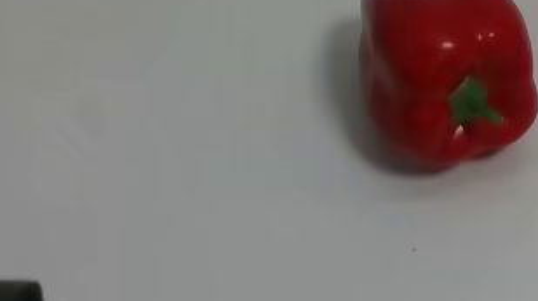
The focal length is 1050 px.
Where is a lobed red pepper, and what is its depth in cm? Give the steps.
Pixel: (450, 87)
Edges: (362, 80), (530, 52)
Span in the image = sqrt((530 - 362)**2 + (80 - 52)**2) = 170 px
Actual span ~ 7.3 cm
Distance from the camera = focal length * actual span / span in the image = 1050 * 7.3 / 170 = 45.1 cm
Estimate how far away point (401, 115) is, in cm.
42.9
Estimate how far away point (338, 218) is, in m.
0.437
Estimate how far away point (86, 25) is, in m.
0.497
